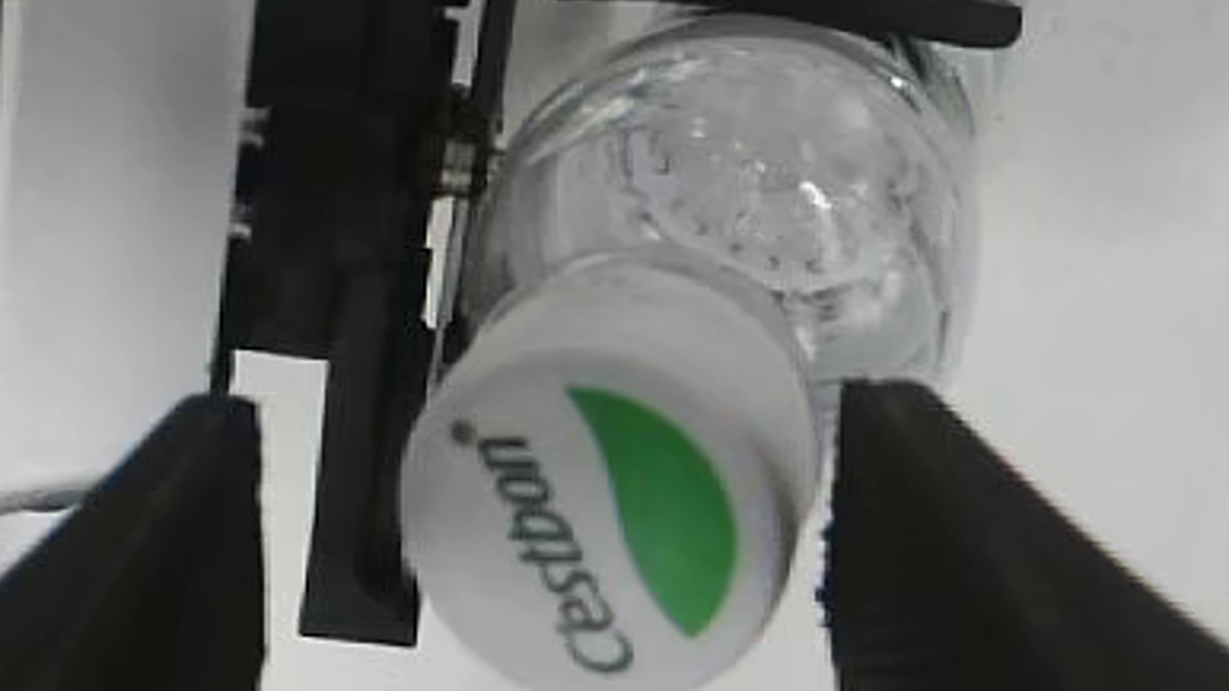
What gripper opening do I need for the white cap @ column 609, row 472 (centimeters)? Looks like 3.3 cm.
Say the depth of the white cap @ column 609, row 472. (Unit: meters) Estimated at 0.129 m.
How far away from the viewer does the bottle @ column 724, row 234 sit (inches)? The depth is 7.4 in.
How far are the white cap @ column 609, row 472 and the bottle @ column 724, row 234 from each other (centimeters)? About 6.3 cm.
